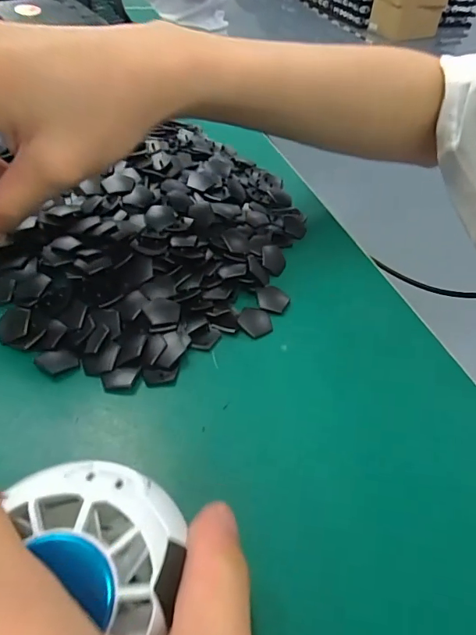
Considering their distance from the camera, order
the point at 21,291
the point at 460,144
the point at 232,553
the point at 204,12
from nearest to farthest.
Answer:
the point at 232,553 < the point at 21,291 < the point at 460,144 < the point at 204,12

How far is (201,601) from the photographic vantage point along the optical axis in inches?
4.04

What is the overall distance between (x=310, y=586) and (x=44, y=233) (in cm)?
22.7

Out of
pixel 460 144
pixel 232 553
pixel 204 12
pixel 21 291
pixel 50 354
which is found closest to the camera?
pixel 232 553

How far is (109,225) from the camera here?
0.248 m

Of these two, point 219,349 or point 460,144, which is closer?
point 219,349

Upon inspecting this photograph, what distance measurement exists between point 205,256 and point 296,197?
112 mm

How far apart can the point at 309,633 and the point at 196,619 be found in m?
0.126

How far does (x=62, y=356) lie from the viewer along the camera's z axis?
214mm

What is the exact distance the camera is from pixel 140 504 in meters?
0.118

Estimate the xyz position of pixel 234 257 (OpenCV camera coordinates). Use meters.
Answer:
(-0.002, -0.035, 0.259)

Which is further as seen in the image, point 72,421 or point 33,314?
point 33,314

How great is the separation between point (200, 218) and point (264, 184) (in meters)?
0.081

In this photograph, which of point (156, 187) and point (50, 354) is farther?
point (156, 187)

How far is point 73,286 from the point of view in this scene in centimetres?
23.6

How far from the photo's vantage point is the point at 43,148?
184 mm

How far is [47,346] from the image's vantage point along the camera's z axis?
217mm

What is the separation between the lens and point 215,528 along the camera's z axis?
125 mm

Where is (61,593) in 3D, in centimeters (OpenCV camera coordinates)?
(-3.4, 5.4, 8.7)

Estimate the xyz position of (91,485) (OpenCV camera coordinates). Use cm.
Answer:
(-3.9, 4.5, 12.0)

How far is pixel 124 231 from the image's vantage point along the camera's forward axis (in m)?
0.247

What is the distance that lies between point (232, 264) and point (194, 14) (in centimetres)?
117.0

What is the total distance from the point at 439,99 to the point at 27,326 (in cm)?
28.5
